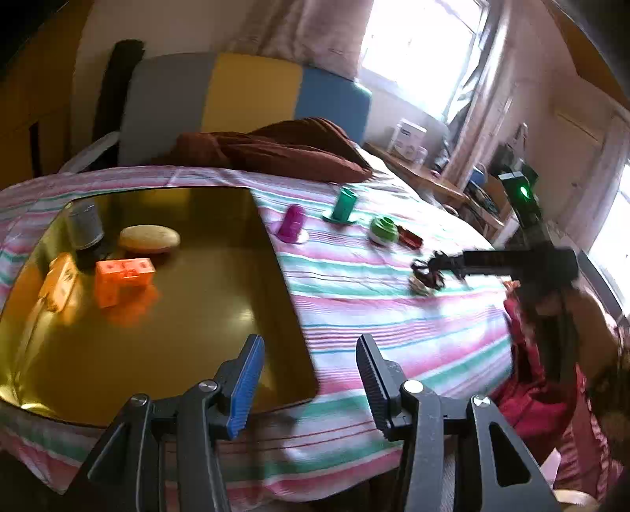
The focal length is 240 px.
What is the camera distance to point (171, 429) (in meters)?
0.062

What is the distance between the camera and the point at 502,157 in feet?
5.355

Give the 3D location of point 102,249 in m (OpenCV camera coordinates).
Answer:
(-0.236, -0.029, 0.199)

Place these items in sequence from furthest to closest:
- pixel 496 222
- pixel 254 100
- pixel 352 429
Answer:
pixel 496 222
pixel 254 100
pixel 352 429

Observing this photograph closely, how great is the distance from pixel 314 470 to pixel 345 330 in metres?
0.139

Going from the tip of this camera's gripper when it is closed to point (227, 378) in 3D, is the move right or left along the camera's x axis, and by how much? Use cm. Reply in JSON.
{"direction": "left", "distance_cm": 3.1}

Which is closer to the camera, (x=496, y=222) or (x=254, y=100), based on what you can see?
(x=254, y=100)

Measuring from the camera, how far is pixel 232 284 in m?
0.242

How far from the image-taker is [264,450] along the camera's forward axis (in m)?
0.138

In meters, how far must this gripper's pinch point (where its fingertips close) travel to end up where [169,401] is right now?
0.081

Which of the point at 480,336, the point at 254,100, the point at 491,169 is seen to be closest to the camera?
the point at 480,336

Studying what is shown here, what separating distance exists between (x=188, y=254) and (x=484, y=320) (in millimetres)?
459

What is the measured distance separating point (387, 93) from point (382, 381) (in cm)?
164.3

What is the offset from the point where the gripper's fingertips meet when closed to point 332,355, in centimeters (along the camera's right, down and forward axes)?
(2.1, 3.8, 7.9)

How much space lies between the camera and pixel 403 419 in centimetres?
6.6

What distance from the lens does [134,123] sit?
0.642 m

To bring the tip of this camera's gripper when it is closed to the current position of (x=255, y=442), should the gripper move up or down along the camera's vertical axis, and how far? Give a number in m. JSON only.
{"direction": "down", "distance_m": 0.086}

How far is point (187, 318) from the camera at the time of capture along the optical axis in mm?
199

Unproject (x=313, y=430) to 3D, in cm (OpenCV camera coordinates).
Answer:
(0.3, 11.8, 15.7)

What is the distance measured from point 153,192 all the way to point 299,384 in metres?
0.281

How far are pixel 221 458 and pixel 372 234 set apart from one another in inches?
14.88

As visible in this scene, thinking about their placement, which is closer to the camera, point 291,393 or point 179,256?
point 291,393

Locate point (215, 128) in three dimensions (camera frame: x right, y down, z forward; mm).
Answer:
(-374, -585, 787)

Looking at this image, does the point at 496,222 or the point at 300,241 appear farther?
the point at 496,222

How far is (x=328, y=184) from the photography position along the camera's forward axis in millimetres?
545

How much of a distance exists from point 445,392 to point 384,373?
0.644 ft

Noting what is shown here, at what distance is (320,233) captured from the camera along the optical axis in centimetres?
37.1
